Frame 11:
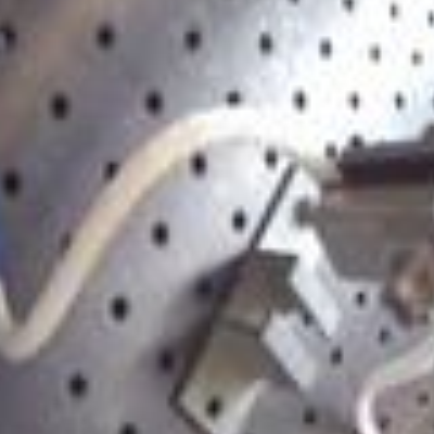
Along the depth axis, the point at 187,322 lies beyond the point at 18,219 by 3.8 centimeters.
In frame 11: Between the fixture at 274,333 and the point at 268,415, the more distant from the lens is the point at 268,415.
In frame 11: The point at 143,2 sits 19.6 centimeters from the camera.
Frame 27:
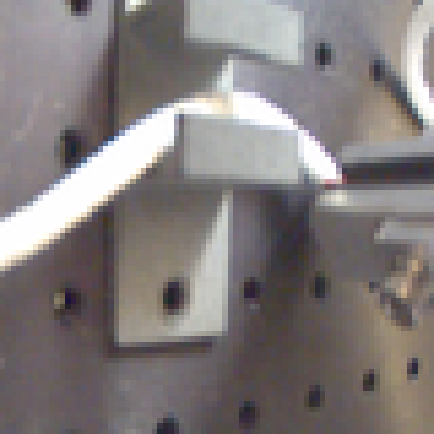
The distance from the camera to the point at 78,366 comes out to 12.0 centimeters.
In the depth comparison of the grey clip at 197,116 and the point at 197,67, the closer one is the grey clip at 197,116.
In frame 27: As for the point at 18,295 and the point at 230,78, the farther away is the point at 230,78.
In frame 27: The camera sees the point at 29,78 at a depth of 11.2 centimeters.
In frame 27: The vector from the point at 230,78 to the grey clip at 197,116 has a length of 3.9 centimeters.
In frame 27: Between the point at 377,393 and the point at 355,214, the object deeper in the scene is the point at 377,393.
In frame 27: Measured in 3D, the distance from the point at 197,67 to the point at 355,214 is 4.4 centimeters.
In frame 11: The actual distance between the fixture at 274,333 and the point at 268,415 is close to 5.0 centimeters.
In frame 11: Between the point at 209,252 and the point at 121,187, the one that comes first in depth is the point at 121,187.
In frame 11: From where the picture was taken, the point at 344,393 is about 26.3 centimeters away.
